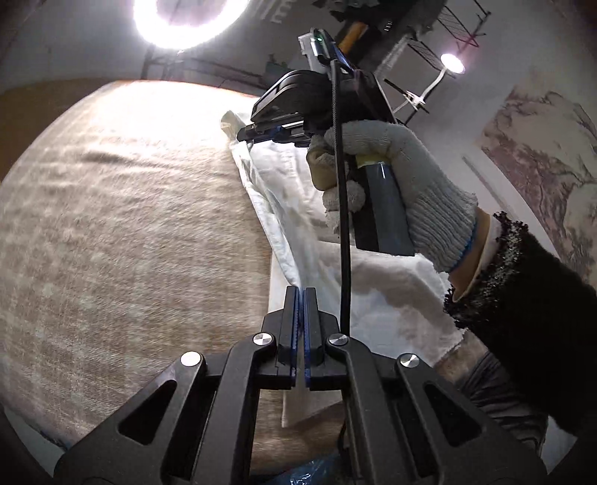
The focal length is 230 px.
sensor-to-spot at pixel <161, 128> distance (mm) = 294
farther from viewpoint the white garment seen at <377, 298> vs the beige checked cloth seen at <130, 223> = white garment
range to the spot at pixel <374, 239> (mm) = 149
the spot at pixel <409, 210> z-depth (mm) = 149
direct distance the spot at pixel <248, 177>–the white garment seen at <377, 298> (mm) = 197
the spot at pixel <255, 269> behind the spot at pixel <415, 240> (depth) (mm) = 43
